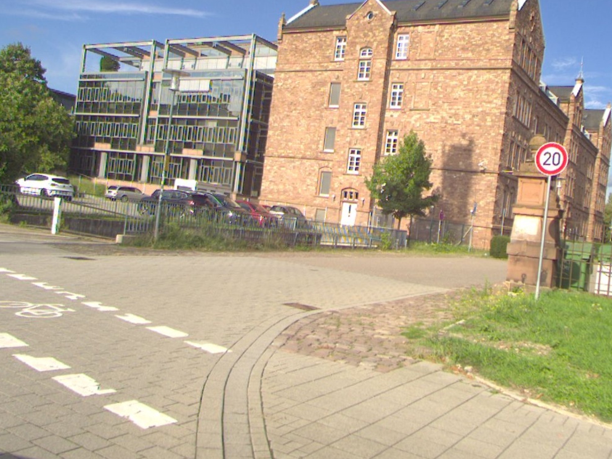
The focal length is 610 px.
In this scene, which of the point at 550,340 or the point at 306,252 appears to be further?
the point at 306,252

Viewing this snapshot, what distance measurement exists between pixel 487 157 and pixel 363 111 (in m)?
11.5

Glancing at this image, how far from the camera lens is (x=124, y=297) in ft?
27.7

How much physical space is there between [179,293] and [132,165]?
199 feet

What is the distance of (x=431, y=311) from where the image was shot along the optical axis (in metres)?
10.5

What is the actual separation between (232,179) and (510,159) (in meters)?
26.1

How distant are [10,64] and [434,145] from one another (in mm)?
49304

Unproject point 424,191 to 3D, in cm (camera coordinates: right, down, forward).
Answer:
(955, -293, 4776)

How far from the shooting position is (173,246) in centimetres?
1743

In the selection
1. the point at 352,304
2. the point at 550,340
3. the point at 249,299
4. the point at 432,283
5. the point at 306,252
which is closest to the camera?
the point at 550,340

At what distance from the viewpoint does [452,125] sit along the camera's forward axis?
46.7 m

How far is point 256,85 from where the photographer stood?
5909cm

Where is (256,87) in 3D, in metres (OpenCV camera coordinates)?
(-4.74, -13.24, 59.20)

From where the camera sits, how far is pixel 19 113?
6358 cm

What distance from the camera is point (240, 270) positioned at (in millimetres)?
13079

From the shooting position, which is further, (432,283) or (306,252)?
(306,252)

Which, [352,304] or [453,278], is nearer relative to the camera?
[352,304]

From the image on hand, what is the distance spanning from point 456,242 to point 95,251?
96.8 ft

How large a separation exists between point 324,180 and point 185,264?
40978mm

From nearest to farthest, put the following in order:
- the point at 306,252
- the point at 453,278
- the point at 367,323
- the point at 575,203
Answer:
the point at 367,323
the point at 453,278
the point at 306,252
the point at 575,203

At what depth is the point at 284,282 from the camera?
39.6ft

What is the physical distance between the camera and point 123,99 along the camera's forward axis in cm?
6873

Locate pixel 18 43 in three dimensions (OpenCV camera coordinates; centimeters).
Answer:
(-3237, -2033, 7132)
